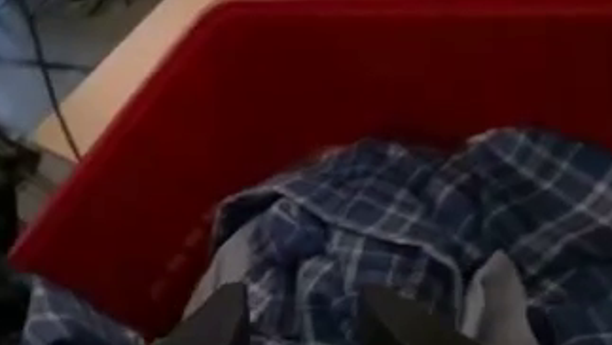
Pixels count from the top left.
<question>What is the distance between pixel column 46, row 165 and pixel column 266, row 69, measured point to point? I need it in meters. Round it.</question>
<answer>About 0.73 m apart.</answer>
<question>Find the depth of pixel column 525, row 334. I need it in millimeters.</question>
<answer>Close to 385 mm.</answer>
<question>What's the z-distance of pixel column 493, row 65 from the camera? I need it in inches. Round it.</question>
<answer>16 in, roughly.</answer>
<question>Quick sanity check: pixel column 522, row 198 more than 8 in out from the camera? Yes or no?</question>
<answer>Yes.</answer>
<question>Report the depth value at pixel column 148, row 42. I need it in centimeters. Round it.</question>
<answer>Close to 127 cm.</answer>
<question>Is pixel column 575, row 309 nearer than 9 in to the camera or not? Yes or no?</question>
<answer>No.</answer>
